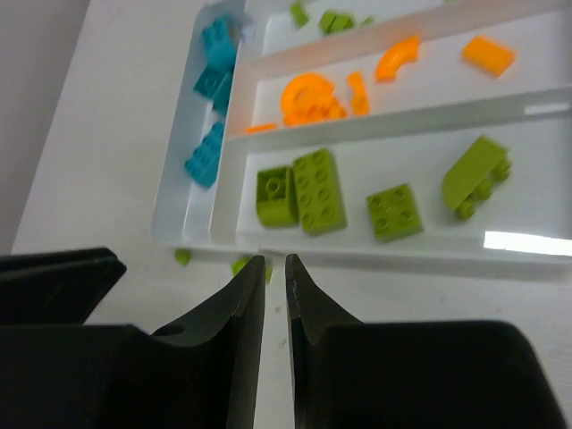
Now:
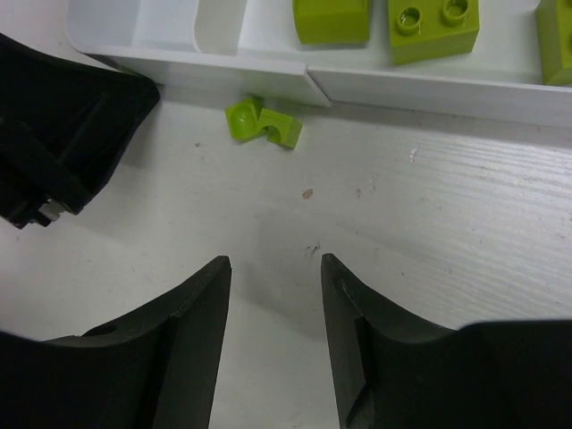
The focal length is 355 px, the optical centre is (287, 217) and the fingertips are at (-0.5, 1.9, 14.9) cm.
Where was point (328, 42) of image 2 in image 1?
[278, 226]
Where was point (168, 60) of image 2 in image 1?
[197, 247]
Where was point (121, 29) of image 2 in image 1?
[176, 230]
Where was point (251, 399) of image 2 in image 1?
out of view
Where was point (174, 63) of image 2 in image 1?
[200, 248]
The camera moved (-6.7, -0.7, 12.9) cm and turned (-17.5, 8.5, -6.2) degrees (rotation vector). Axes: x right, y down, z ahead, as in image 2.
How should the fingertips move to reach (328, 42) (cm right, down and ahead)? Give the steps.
Match in image 1: (278, 226)
Lens distortion: small
With the camera's turn undone = (278, 226) rotated by (17.5, -8.5, 6.2) degrees = (228, 110)
Parallax in x = 228 - 328 = -100 px
Pixels from centre = 228 - 287 = -59 px
Depth = (focal length · move right - pixels from centre · move ahead) / parallax = (355 · (-6.7) - (-59) · 12.9) / (-100) = (-2378.5 - (-761.1)) / (-100) = -1617.4 / (-100) = 16.2 cm
Right of the camera = (x - centre x) · depth / focal length = (328 - 287) · 16.2 / 355 = 1.9 cm
Down from the camera = (y - centre y) · depth / focal length = (42 - 217) · 16.2 / 355 = -8.0 cm
From the fingertips = (right, down, depth) - fingertips = (1.9, -8.0, 16.2) - (-0.5, 1.9, 14.9) = (2.4, -9.9, 1.3) cm
Between the fingers? no
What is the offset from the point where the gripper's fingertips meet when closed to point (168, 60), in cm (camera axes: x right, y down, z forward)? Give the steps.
Match in image 1: (197, 247)
Lens distortion: small
With the camera's turn undone = (197, 247) rotated by (17.5, -8.5, 6.2) degrees = (138, 122)
Parallax in y = 122 - 60 = 62 px
Pixels from centre = 122 - 217 = -95 px
Depth = (focal length · move down - pixels from centre · move ahead) / parallax = (355 · (-0.7) - (-95) · 12.9) / 62 = (-248.5 - (-1225.5)) / 62 = 977 / 62 = 15.8 cm
Right of the camera ≈ -5.4 cm
Down from the camera ≈ -7.1 cm
From the fingertips = (right, down, depth) - fingertips = (-5.4, -7.1, 15.8) - (-0.5, 1.9, 14.9) = (-4.9, -9.0, 0.9) cm
Between the fingers? no
